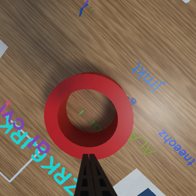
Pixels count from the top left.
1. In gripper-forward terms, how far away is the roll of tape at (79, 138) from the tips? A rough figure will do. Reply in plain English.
Something like 5 inches.
